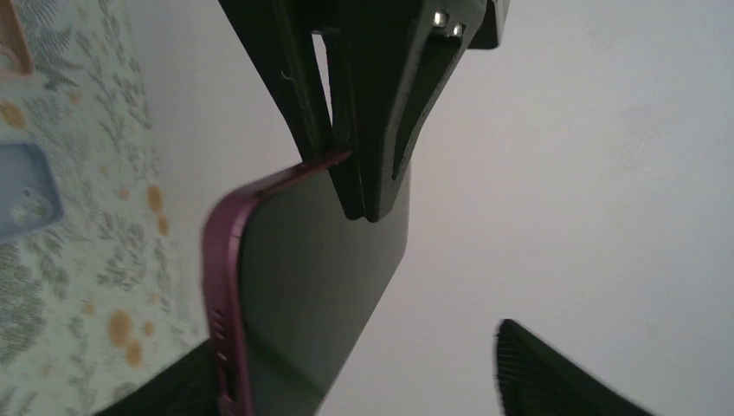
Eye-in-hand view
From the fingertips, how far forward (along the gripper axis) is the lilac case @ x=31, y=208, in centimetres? Still 21.0 cm.
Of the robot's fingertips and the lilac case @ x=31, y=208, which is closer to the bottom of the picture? The robot's fingertips are nearer the bottom of the picture than the lilac case @ x=31, y=208.
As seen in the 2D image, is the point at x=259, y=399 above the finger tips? No.
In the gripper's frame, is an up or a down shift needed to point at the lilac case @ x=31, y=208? The gripper should go down.
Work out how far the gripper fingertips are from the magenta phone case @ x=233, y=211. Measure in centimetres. 5.1 cm, roughly.
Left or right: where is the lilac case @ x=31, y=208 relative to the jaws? Left, I think.
